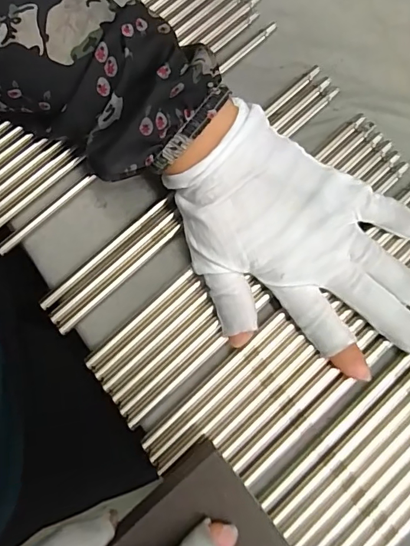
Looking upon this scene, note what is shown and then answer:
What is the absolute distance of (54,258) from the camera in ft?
0.884

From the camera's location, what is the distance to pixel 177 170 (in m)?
0.230

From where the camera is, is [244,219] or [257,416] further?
[257,416]

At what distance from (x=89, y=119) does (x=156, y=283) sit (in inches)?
4.26

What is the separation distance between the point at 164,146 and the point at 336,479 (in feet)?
0.669

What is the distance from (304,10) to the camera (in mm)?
293

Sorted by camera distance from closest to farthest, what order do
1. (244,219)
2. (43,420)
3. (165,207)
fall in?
(244,219) < (165,207) < (43,420)

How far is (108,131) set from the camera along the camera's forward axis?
209 millimetres

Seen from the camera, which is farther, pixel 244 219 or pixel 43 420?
pixel 43 420

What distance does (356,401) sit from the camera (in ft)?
0.952

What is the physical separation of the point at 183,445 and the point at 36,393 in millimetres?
303

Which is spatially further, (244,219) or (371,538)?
(371,538)

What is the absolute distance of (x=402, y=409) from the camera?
0.293 m

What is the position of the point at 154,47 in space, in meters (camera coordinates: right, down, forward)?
(-0.025, -0.109, 0.200)

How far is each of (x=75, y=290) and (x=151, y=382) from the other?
0.222 feet

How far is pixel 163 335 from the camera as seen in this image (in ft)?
0.906

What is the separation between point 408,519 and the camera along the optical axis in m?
0.293

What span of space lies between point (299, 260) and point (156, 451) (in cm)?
13.0

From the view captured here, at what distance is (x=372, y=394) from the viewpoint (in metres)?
0.291

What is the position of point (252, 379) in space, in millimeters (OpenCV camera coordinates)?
(23, 55, 280)

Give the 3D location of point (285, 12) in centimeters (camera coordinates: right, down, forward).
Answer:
(5.3, -18.0, 29.1)

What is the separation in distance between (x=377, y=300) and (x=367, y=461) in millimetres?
89

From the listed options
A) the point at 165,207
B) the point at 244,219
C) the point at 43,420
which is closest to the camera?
the point at 244,219
